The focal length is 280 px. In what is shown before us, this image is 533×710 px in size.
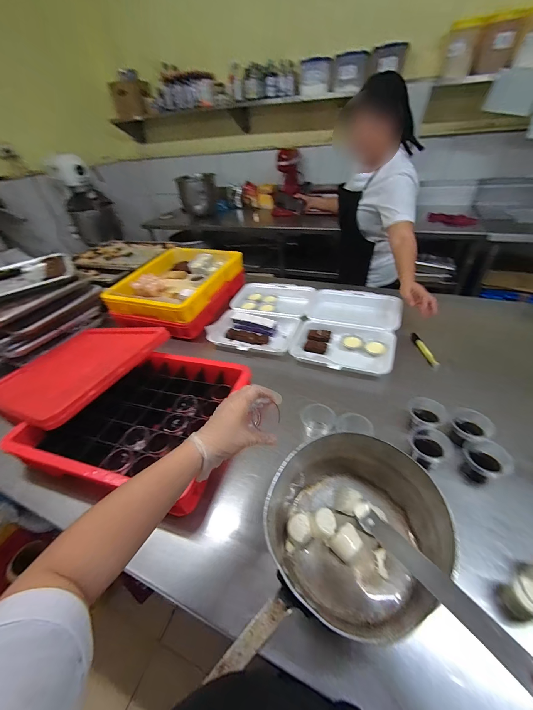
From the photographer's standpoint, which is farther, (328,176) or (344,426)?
(328,176)

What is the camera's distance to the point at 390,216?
1050 mm

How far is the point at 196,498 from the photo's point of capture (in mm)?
512

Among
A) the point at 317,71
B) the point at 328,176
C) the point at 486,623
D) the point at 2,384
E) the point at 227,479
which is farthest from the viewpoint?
the point at 328,176

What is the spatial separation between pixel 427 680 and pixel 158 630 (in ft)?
3.640

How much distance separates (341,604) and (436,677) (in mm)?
126

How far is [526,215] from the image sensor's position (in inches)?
73.00

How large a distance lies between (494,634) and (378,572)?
0.628ft

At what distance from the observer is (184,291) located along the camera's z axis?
40.89 inches

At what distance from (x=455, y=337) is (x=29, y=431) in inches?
44.49

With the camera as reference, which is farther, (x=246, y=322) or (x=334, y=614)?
(x=246, y=322)

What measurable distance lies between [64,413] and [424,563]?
2.170 feet

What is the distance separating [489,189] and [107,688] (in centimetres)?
330.7

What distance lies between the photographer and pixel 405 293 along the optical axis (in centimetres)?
86.2

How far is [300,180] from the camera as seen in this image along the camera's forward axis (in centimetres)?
227.9

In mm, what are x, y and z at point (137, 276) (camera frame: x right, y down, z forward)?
(-522, -316, 1127)

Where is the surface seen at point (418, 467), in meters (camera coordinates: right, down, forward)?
(0.233, 0.173, 0.427)

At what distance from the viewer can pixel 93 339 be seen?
35.17 inches

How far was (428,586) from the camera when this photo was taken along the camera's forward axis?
29.8 cm

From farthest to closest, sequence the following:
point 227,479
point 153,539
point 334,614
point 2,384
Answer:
1. point 2,384
2. point 227,479
3. point 153,539
4. point 334,614

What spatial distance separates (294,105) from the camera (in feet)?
6.792

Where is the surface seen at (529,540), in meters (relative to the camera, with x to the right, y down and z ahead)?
(0.423, 0.299, 0.448)
